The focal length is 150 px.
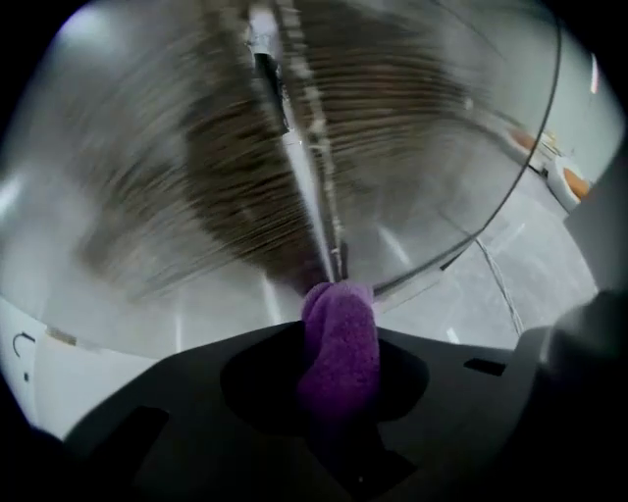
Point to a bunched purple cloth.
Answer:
[340,346]

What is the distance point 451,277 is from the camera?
39.3 cm
